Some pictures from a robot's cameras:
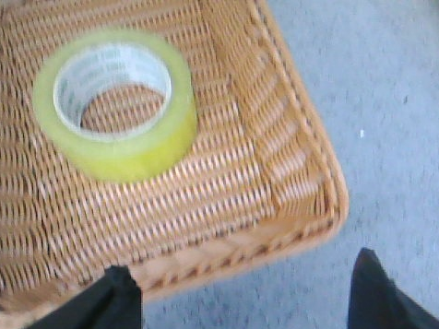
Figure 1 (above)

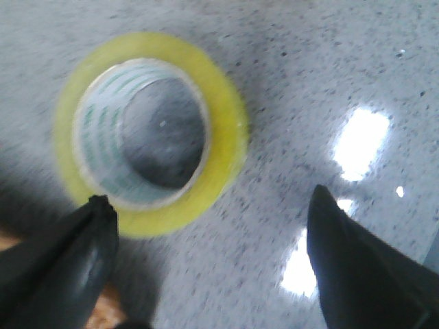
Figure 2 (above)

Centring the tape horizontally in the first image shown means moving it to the right.
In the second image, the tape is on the left.
